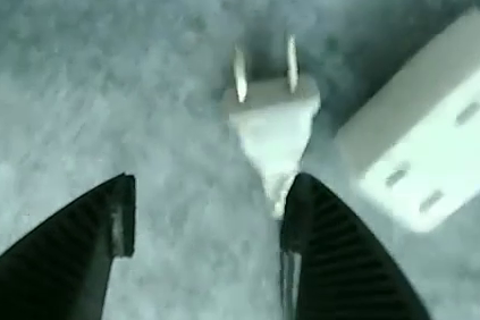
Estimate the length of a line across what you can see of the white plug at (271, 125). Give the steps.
Physical size ≈ 2.5 cm
Opposite edges: (238, 142), (320, 102)
Size in pixels = sqrt((320 - 238)^2 + (142 - 102)^2) = 91 px
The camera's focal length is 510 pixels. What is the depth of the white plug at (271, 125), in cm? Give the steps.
Depth = focal length * physical size / size in pixels = 510 * 2.5 / 91 = 14.0 cm
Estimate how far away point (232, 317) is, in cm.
17.6
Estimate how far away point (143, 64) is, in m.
0.139
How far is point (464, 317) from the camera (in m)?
0.174
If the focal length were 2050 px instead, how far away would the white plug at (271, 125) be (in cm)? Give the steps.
Depth = focal length * physical size / size in pixels = 2050 * 2.5 / 91 = 56.3 cm
